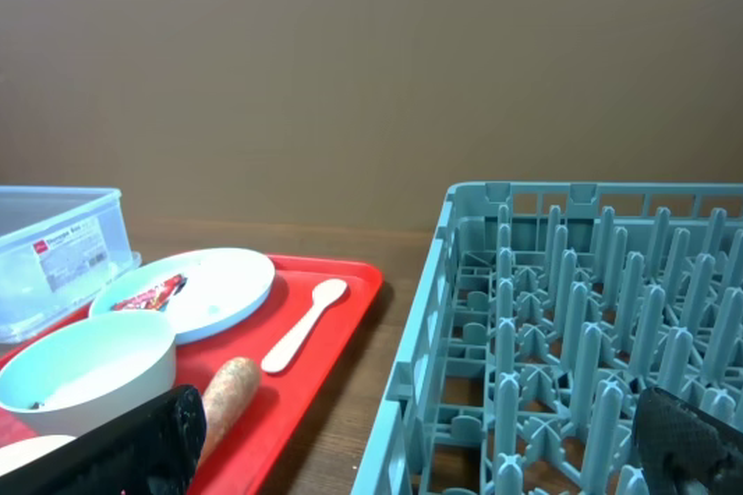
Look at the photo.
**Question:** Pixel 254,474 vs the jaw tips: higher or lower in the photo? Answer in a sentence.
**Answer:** In the photo, pixel 254,474 appears lower than the jaw tips.

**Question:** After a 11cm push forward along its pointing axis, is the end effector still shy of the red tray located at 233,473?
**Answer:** Yes.

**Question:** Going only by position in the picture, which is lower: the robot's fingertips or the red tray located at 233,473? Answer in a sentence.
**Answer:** In the picture, the red tray located at 233,473 appears lower than the robot's fingertips.

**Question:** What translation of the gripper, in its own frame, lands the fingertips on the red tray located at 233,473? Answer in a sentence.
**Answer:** Go 12.5cm left, 19.3cm down and 13.6cm forward.

